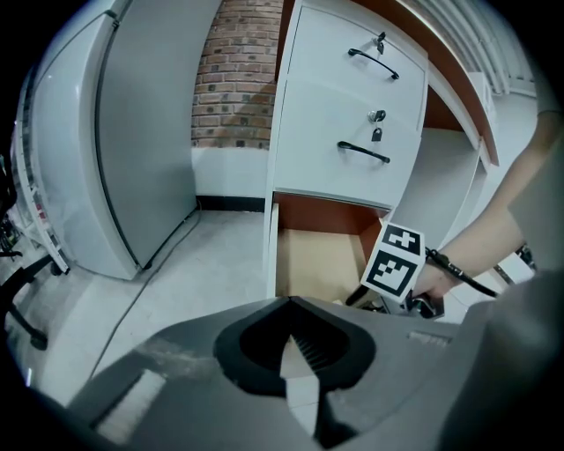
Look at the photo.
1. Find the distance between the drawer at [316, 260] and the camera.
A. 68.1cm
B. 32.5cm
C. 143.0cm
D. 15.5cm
B
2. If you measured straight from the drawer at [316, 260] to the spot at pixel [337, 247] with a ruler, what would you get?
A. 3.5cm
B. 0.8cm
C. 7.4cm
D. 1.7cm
C
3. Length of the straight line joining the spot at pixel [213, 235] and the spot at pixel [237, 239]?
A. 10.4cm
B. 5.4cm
A
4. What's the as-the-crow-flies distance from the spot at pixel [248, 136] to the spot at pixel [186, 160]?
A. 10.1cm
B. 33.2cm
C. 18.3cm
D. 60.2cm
B
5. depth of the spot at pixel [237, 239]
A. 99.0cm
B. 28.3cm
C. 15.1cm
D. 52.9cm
D
